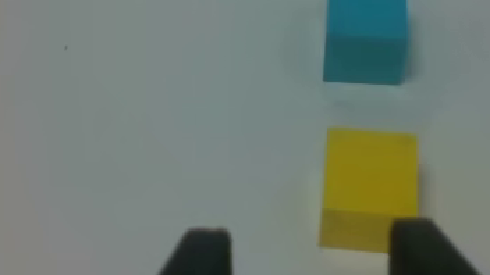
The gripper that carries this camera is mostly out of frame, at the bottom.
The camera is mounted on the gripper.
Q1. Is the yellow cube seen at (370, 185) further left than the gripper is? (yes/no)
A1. No

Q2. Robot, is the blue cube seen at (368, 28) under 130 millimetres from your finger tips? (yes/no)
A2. No

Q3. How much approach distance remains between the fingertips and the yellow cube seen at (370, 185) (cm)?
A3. 20.5

